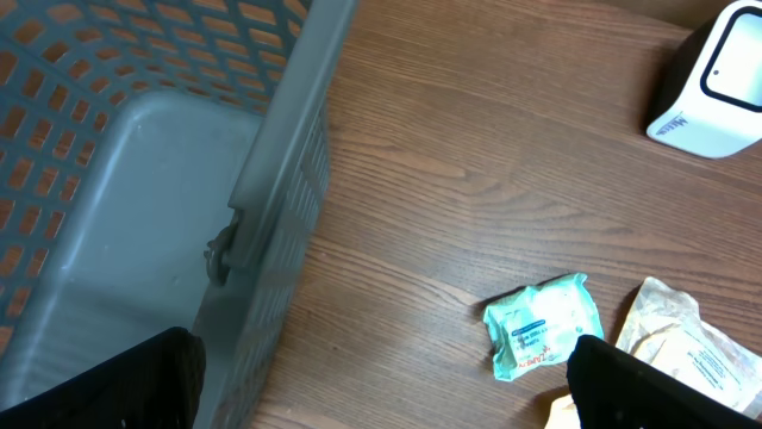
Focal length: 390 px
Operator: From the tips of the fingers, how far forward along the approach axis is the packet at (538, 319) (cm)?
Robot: In the pointing direction, the distance still to close between the jaws and the packet at (538, 319) is 21.5 cm.
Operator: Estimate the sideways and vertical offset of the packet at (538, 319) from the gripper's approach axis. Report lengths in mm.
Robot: The alignment correction needed for the packet at (538, 319) in the tool frame is 149 mm right and 178 mm down.
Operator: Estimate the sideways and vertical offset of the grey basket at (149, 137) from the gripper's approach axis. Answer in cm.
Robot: The alignment correction needed for the grey basket at (149, 137) in the gripper's own frame is 24.2 cm left and 3.0 cm down.
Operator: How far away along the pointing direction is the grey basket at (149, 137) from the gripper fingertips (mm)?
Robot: The approach depth from the fingertips to the grey basket at (149, 137) is about 322 mm.
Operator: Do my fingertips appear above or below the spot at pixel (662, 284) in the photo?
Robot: The fingertips appear below the spot at pixel (662, 284) in the photo.
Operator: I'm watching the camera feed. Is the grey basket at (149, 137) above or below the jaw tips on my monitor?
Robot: The grey basket at (149, 137) appears above the jaw tips in the photo.
